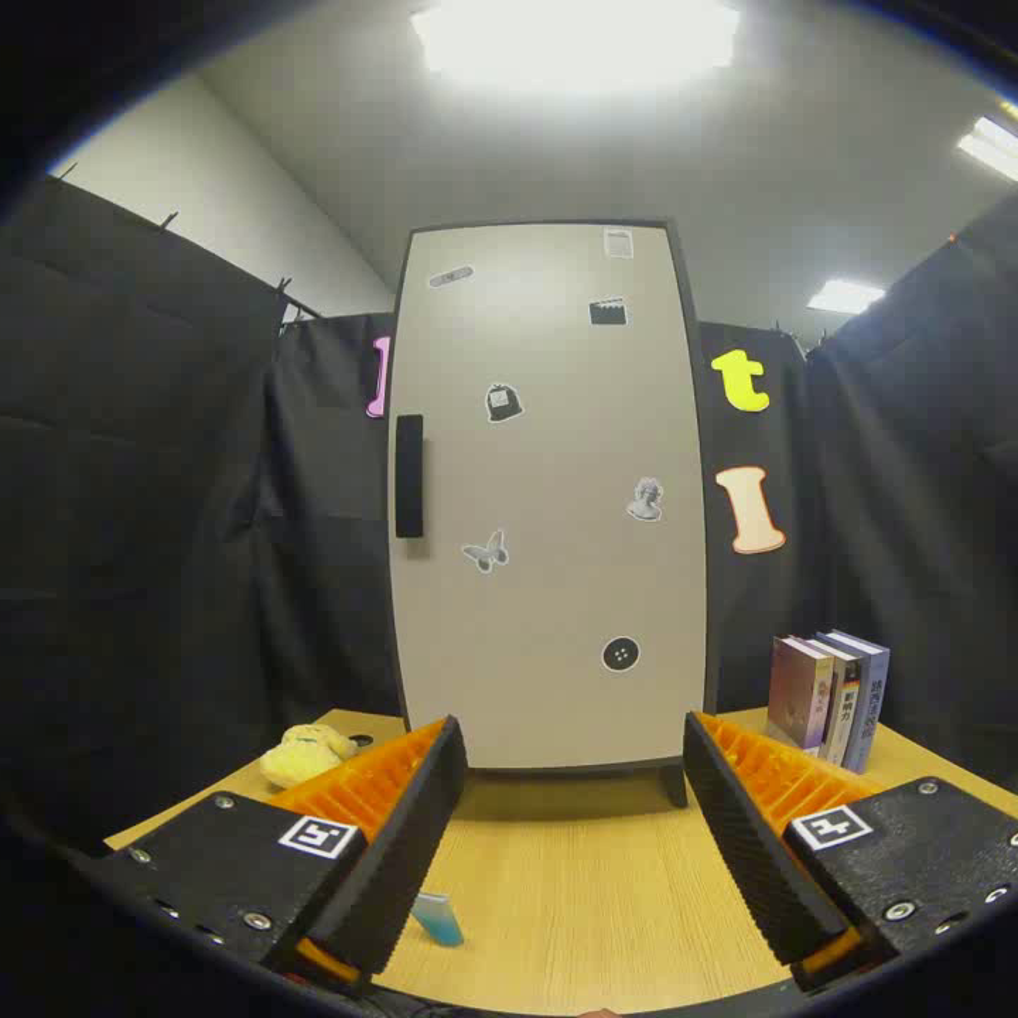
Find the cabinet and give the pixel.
(x=550, y=494)
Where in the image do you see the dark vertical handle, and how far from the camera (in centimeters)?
(x=410, y=475), 48.9 centimetres
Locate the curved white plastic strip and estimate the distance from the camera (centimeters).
I can't spot any curved white plastic strip.
